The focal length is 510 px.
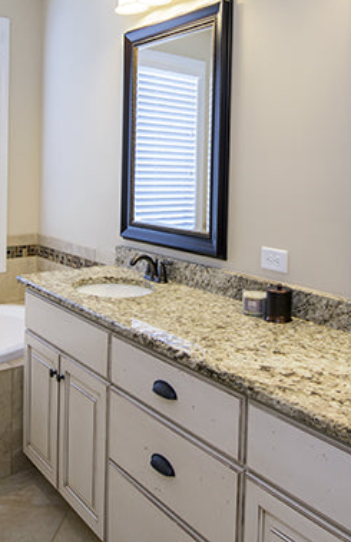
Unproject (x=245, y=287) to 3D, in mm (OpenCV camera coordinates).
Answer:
(269, 53, 1941)

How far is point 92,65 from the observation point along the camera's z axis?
279 centimetres

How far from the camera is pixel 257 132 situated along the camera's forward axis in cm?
183

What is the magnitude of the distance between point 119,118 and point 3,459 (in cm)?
174

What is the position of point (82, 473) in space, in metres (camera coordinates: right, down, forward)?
(-0.34, 0.73, 2.02)

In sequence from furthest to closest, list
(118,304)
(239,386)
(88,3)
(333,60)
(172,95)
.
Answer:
(88,3) > (172,95) > (118,304) > (333,60) > (239,386)

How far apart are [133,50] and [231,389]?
1.82 metres

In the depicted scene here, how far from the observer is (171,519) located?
1559 millimetres

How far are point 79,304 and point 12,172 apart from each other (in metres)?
1.87

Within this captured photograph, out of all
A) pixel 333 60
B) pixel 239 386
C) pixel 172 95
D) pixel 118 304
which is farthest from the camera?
pixel 172 95

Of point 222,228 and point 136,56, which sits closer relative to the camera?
point 222,228

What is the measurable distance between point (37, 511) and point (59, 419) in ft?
1.52

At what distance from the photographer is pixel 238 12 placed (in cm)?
185

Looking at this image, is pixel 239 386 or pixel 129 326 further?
pixel 129 326

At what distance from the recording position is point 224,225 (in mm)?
2002

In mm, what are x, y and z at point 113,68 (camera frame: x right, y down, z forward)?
(-329, -1091, 2621)

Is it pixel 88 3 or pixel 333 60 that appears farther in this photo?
pixel 88 3

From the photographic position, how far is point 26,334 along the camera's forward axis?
93.7 inches

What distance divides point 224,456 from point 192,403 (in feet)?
0.50

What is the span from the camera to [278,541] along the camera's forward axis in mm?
1219

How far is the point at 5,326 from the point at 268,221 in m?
2.04

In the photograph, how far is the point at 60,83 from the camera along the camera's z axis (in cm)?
313

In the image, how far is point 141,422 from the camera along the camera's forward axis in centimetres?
164
